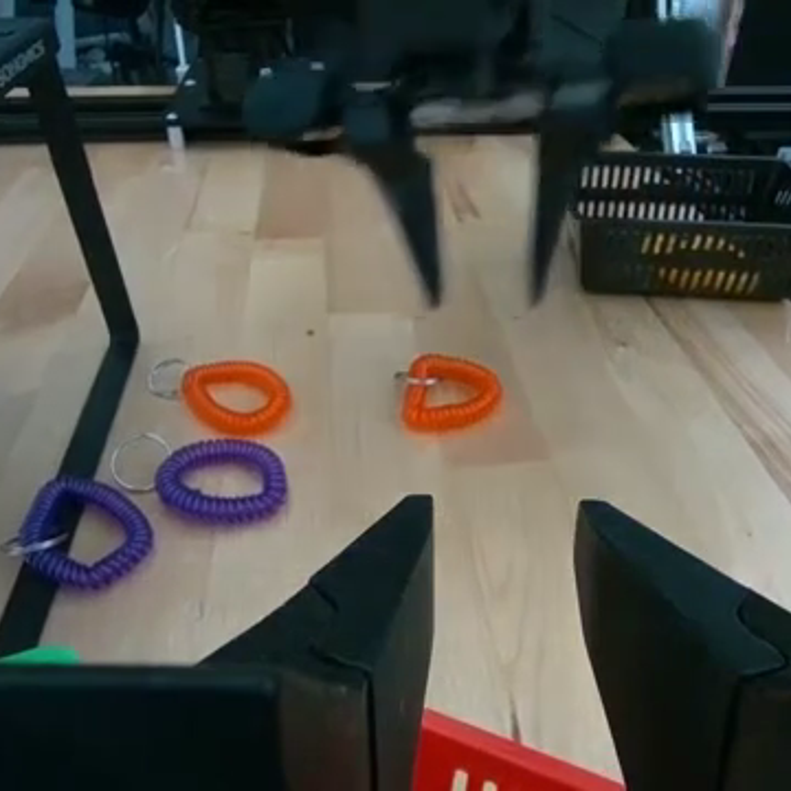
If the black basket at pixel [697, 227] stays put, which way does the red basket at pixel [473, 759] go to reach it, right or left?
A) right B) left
A
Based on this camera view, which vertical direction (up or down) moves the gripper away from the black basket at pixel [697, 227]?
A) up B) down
B
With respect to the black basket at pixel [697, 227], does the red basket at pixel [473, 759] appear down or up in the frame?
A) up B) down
B
